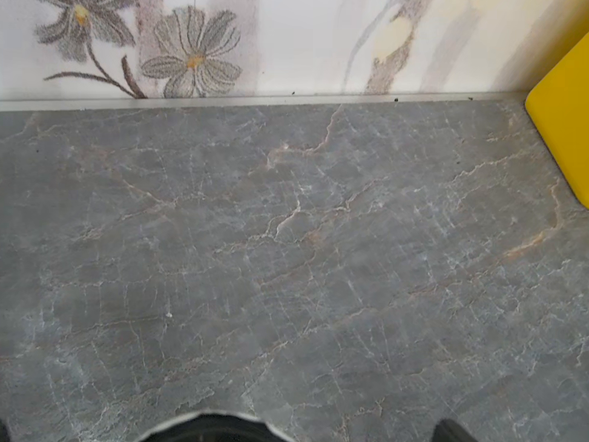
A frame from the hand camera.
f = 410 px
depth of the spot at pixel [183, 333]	30.5 cm
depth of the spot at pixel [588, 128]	45.1 cm
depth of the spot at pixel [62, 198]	32.1 cm
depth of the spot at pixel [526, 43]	49.3 cm
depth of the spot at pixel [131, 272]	31.2 cm
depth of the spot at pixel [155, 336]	29.8 cm
